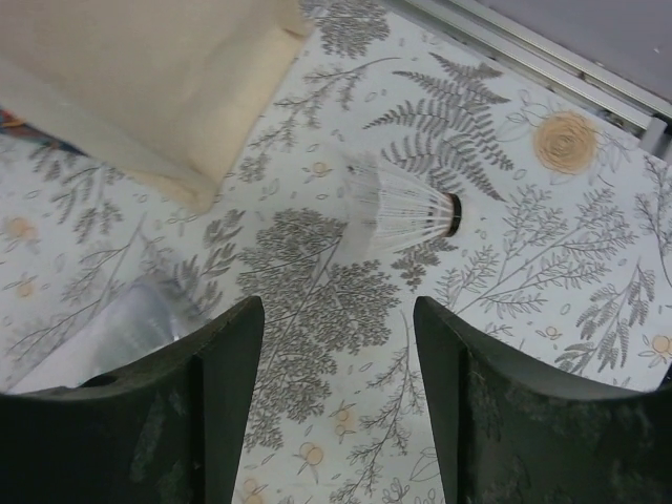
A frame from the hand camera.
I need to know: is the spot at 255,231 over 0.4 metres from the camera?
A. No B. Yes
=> A
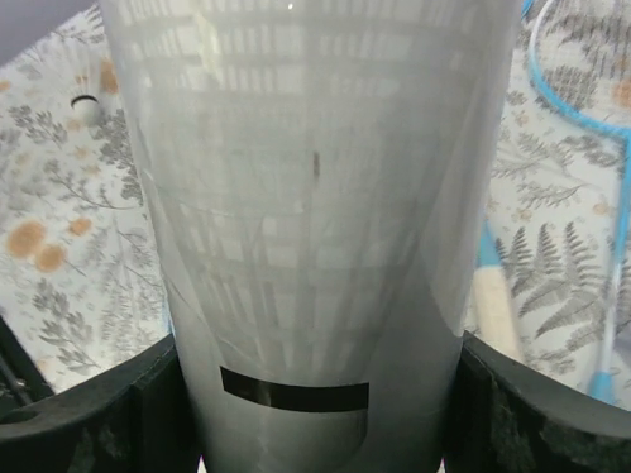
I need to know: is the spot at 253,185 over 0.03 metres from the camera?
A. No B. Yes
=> B
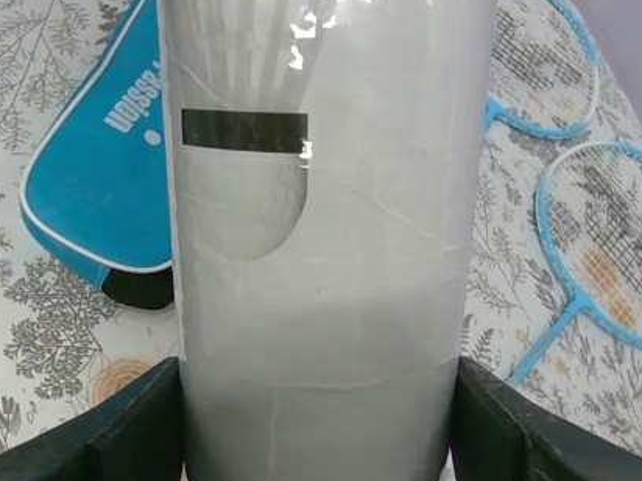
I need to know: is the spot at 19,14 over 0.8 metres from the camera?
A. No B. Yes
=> A
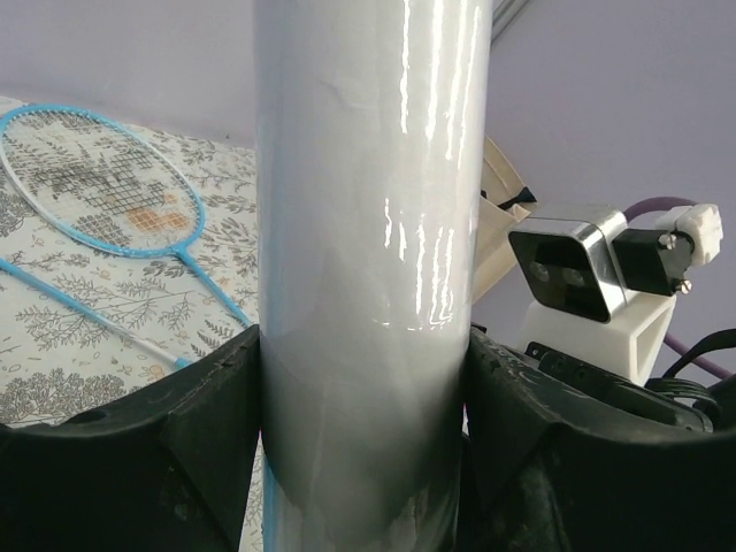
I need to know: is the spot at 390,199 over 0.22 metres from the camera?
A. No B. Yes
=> A
